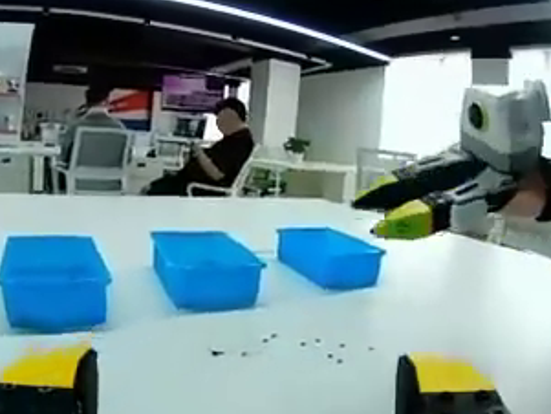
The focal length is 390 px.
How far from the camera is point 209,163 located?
8.070ft

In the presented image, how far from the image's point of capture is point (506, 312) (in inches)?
19.31

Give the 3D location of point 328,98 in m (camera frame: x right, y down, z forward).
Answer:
(0.789, -1.559, 5.387)

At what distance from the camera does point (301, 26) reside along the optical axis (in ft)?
13.842

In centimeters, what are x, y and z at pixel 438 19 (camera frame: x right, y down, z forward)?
(189.1, -205.3, 368.8)

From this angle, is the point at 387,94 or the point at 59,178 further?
the point at 387,94

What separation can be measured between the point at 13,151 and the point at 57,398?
3.203 metres

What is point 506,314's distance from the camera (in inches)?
18.98

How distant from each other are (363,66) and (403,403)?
215.23 inches

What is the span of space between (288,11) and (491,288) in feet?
13.661

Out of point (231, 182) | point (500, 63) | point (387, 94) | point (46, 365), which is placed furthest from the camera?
point (387, 94)

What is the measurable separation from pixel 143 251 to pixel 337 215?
70.7cm

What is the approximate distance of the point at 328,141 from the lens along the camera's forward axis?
17.836 ft

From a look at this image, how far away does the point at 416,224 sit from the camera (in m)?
0.292

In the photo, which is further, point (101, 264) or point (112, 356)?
point (101, 264)

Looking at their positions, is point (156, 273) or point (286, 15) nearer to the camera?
point (156, 273)

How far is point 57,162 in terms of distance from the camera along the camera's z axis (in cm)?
252.6

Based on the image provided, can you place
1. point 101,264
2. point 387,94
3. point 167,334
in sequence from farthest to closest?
point 387,94
point 101,264
point 167,334

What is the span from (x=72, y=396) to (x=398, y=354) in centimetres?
36.4

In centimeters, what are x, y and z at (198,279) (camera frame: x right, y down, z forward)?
(-8.8, 8.5, 43.7)

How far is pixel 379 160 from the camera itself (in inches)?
98.75

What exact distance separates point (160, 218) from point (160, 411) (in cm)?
66.0

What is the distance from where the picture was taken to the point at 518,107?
0.265 metres
